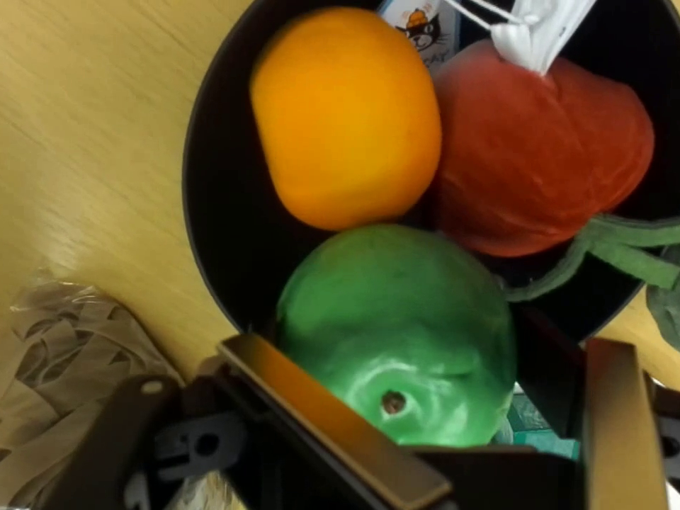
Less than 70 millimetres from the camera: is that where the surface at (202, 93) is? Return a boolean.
false
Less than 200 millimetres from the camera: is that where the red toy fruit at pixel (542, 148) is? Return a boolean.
true
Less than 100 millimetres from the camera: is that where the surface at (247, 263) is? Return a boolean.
false
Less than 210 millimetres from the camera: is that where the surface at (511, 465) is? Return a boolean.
true
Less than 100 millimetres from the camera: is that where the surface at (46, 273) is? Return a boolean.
false
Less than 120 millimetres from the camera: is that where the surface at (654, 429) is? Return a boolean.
true
